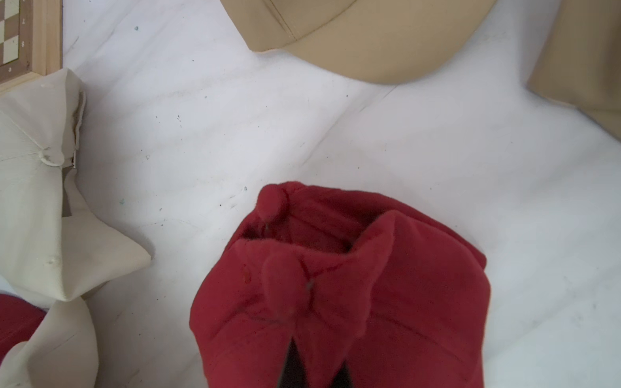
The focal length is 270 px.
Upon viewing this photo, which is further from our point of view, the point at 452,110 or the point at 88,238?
the point at 88,238

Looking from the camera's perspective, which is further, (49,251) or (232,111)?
(232,111)

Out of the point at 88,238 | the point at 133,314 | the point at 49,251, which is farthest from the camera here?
the point at 133,314

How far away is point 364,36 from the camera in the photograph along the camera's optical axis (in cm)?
19.1

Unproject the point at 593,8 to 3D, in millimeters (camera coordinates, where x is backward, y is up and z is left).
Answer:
(-138, 91, -150)

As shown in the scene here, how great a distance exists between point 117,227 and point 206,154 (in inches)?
4.73

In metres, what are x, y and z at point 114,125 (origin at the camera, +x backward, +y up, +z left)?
(-0.274, 0.067, 0.202)

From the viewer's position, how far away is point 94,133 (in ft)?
0.928

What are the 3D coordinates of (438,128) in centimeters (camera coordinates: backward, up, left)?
(-18.6, 4.3, -9.0)

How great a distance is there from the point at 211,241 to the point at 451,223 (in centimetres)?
19.1

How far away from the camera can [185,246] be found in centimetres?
24.0

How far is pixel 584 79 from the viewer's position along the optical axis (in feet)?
0.493

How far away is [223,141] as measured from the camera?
0.234 metres

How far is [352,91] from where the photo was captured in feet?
0.669

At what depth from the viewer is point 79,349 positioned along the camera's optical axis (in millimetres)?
198

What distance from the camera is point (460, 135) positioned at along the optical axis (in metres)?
0.181

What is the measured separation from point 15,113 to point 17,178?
5.2 centimetres

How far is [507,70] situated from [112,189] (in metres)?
0.354

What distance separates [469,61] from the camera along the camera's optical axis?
182 mm

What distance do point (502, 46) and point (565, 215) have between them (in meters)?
0.110

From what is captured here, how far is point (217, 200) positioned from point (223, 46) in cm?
13.0

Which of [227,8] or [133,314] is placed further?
[133,314]

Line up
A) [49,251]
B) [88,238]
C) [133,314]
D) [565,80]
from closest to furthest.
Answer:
[565,80], [49,251], [88,238], [133,314]
